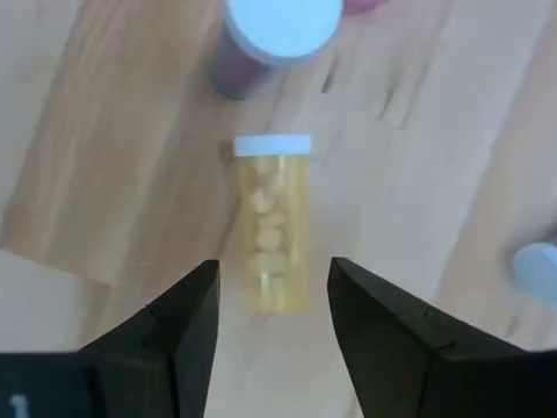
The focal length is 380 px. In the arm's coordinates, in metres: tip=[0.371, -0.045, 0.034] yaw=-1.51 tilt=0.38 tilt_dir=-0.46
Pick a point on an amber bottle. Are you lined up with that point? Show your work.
Amber bottle: pixel (270, 224)
Spot straight below the gripper: (251, 256)
Error right in the image ≈ 0.007 m
Error up in the image ≈ 0.013 m
Image right, in the arm's axes = (cos(yaw), sin(yaw)) = (cos(-1.51), sin(-1.51)) = (0.061, -0.998)
Image up, in the arm's axes = (-sin(yaw), cos(yaw)) = (0.998, 0.061)
Move = error right * image right + error up * image up = 0.007 * (0.061, -0.998) + 0.013 * (0.998, 0.061) = (0.013, -0.006) m
New position = tip + move = (0.371, -0.045) + (0.013, -0.006) = (0.384, -0.051) m
Length of the move = sqrt(0.013^2 + (-0.006)^2) = 0.014 m
Lined up (within 0.02 m)? 0.014 < 0.02, so yes
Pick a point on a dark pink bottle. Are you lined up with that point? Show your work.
Dark pink bottle: pixel (270, 36)
Spot straight below the gripper: (251, 256)
Error right in the image ≈ -0.009 m, after correcting for the viewing angle (in raw pixels, the point is right of the landing spot)
Error up in the image ≈ 0.058 m
Image right, in the arm's axes = (cos(yaw), sin(yaw)) = (cos(-1.51), sin(-1.51)) = (0.061, -0.998)
Image up, in the arm's axes = (-sin(yaw), cos(yaw)) = (0.998, 0.061)
Move = error right * image right + error up * image up = -0.009 * (0.061, -0.998) + 0.058 * (0.998, 0.061) = (0.057, 0.013) m
New position = tip + move = (0.371, -0.045) + (0.057, 0.013) = (0.428, -0.032) m
Length of the move = sqrt(0.057^2 + 0.013^2) = 0.058 m
Lined up (within 0.02 m)? 0.058 >= 0.02, so no
